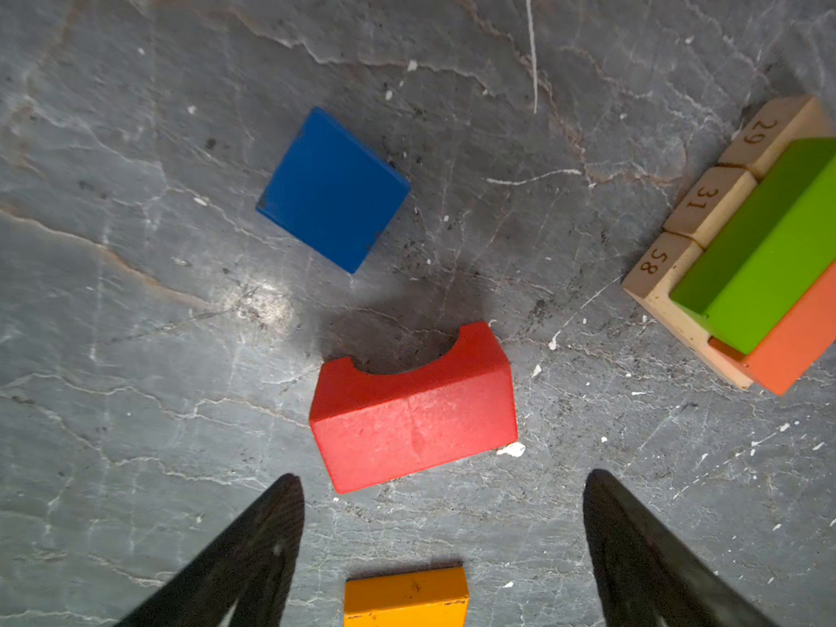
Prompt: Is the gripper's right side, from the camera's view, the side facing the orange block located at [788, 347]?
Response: Yes

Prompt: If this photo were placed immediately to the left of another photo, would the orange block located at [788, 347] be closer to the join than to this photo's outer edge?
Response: Yes

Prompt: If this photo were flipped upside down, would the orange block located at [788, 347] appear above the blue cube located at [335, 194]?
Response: Yes

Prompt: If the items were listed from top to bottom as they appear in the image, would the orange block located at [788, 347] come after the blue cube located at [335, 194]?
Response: Yes

